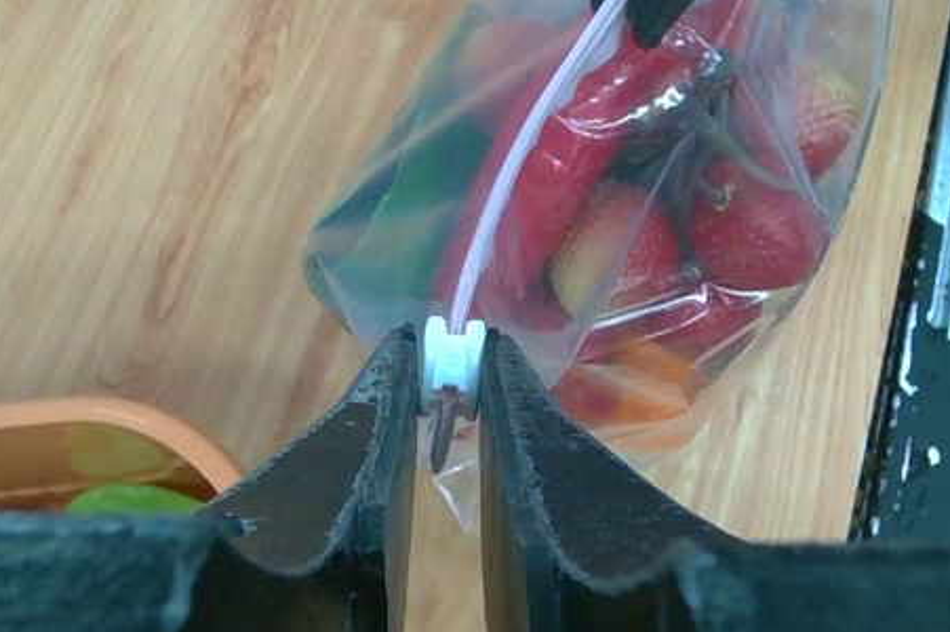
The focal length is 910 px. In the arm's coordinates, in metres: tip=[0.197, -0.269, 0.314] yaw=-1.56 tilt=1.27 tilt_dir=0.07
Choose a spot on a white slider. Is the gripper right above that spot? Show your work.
White slider: pixel (451, 354)
Going straight down, the gripper lands at: (556, 516)
Offset right in the image: about 0.002 m
Offset up in the image: about -0.003 m
Image right, in the arm's axes = (cos(yaw), sin(yaw)) = (cos(-1.56), sin(-1.56)) = (0.011, -1.000)
Image up, in the arm's axes = (-sin(yaw), cos(yaw)) = (1.000, 0.011)
Move = offset right * image right + offset up * image up = 0.002 * (0.011, -1.000) + (-0.003) * (1.000, 0.011) = (-0.003, -0.002) m
Target = tip + move = (0.197, -0.269) + (-0.003, -0.002) = (0.194, -0.271) m
Length of the move = sqrt((-0.003)^2 + (-0.002)^2) = 0.004 m
Lined up (within 0.02 m)? 0.004 < 0.02, so yes
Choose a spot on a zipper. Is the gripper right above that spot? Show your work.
Zipper: pixel (510, 165)
Going straight down, the gripper lands at: (556, 516)
Offset right in the image: about 0.010 m (measured in the arm's xy plane; from this camera angle, the point appears left of the landing spot)
Offset up in the image: about 0.032 m
Image right, in the arm's axes = (cos(yaw), sin(yaw)) = (cos(-1.56), sin(-1.56)) = (0.011, -1.000)
Image up, in the arm's axes = (-sin(yaw), cos(yaw)) = (1.000, 0.011)
Move = offset right * image right + offset up * image up = 0.010 * (0.011, -1.000) + 0.032 * (1.000, 0.011) = (0.032, -0.010) m
Target = tip + move = (0.197, -0.269) + (0.032, -0.010) = (0.229, -0.279) m
Length of the move = sqrt(0.032^2 + (-0.010)^2) = 0.034 m
Lined up (within 0.02 m)? 0.034 >= 0.02, so no
